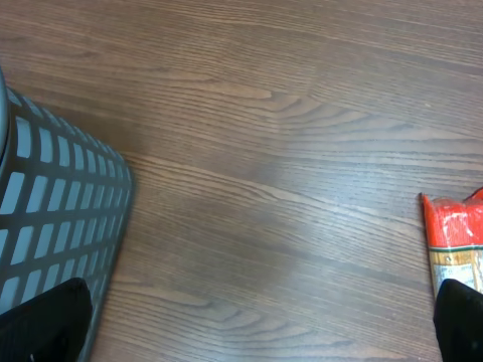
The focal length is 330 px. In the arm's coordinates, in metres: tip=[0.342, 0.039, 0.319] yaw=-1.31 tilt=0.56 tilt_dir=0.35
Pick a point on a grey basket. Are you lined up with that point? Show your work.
Grey basket: at (36, 190)
Going straight down, the gripper lands at: (270, 233)
Error right in the picture ≈ -0.158 m
Error up in the picture ≈ 0.038 m
Picture right, in the arm's axes = (cos(yaw), sin(yaw)) = (cos(-1.31), sin(-1.31)) = (0.258, -0.966)
Picture up, in the arm's axes = (-sin(yaw), cos(yaw)) = (0.966, 0.258)
Move = error right × picture right + error up × picture up = -0.158 × (0.258, -0.966) + 0.038 × (0.966, 0.258) = (-0.004, 0.162) m
Goal = tip + move = (0.342, 0.039) + (-0.004, 0.162) = (0.338, 0.201) m
Length of the move = √((-0.004)² + 0.162²) = 0.162 m
Lined up (within 0.02 m)? 0.162 ≥ 0.02, so no
